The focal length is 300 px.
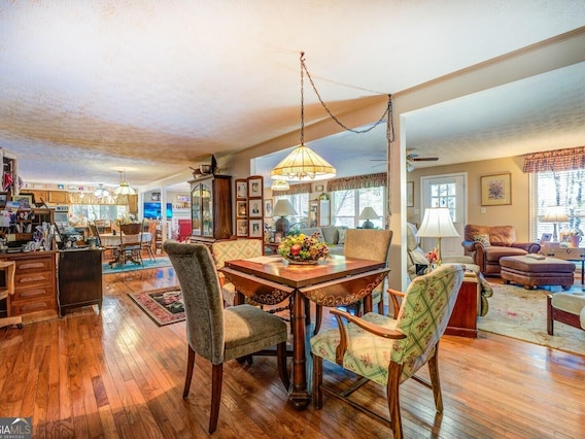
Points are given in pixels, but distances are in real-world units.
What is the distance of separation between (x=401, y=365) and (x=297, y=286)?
0.68 meters

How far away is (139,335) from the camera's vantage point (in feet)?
9.68

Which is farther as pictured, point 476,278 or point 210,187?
point 210,187

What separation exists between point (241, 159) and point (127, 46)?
11.3 feet

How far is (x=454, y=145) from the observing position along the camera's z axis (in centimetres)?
506

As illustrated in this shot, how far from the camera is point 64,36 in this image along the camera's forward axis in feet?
6.33

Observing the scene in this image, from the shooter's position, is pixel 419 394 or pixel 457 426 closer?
pixel 457 426

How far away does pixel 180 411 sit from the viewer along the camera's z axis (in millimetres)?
1783

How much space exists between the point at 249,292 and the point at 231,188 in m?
3.89

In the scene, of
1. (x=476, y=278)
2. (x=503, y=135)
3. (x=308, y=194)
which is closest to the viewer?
(x=476, y=278)

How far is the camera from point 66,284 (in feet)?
11.7

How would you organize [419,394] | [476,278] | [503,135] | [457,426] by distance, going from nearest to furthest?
[457,426] < [419,394] < [476,278] < [503,135]

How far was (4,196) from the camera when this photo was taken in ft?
11.3

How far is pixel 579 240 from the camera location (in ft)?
16.7

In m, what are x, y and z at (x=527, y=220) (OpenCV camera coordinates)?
(4.61, 0.01, 5.81)

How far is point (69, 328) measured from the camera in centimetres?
317

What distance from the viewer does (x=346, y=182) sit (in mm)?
8292

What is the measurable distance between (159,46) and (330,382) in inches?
102

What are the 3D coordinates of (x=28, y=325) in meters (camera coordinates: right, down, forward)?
(-2.82, 1.13, 3.25)

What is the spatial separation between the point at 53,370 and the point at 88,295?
1.55 m

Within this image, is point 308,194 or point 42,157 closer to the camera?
point 42,157

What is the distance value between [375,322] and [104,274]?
19.0 ft

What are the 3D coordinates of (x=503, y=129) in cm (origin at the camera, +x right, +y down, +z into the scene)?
(291, -125, 411)
